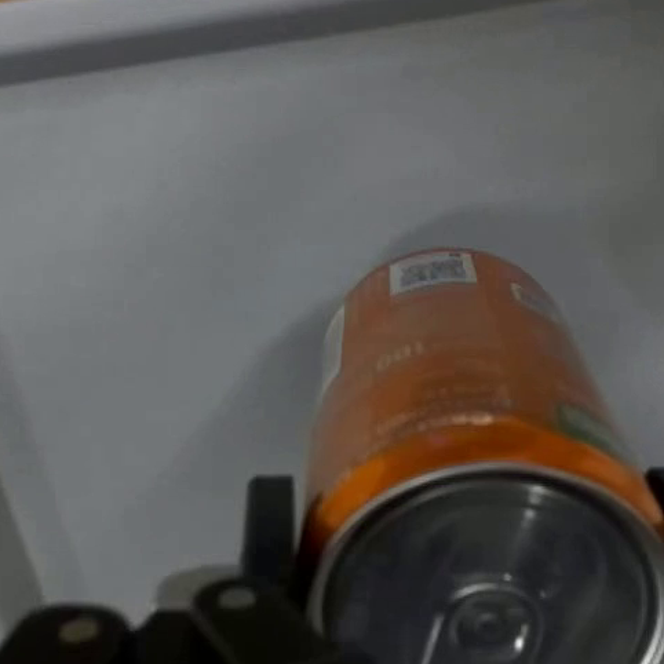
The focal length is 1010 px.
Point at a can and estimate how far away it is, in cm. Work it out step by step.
Pixel: (489, 568)
Edge pixels: (309, 596), (620, 438)
Size in pixels = √((620 - 309)² + (596 - 438)²) = 349 px
Real size ≈ 5.1 cm
Depth = focal length · real size / size in pixels = 1010 · 5.1 / 349 = 14.8 cm
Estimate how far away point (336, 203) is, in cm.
26.1
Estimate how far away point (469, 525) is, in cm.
14.4
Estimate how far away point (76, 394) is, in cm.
29.7
